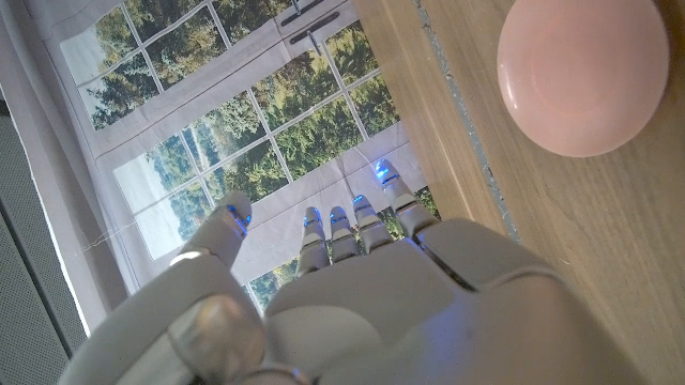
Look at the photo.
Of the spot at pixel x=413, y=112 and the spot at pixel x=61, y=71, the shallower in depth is the spot at pixel x=413, y=112.
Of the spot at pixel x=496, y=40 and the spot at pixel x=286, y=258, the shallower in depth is the spot at pixel x=496, y=40.
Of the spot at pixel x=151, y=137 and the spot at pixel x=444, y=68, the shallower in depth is the spot at pixel x=444, y=68.
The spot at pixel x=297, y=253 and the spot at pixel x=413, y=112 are 369 millimetres apart.
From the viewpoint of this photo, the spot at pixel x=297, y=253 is 555 millimetres away.
